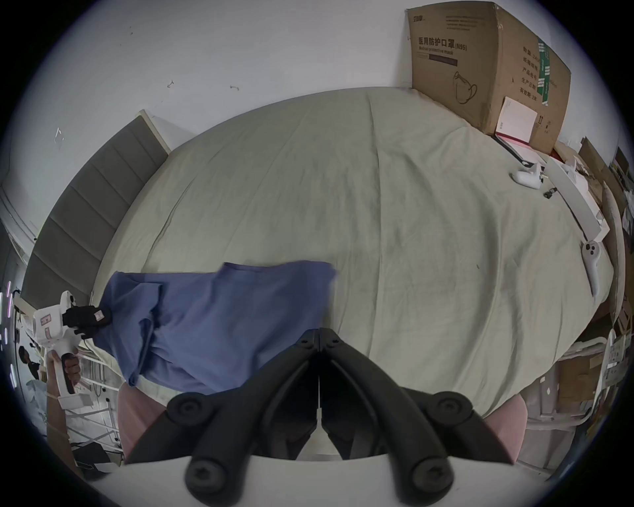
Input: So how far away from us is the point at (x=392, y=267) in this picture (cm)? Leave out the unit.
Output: 20.7
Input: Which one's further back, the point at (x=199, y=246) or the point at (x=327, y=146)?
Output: point at (x=327, y=146)
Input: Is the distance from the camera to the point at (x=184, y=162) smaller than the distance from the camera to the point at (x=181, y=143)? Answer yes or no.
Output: Yes.
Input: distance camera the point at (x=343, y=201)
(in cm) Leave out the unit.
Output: 27.2
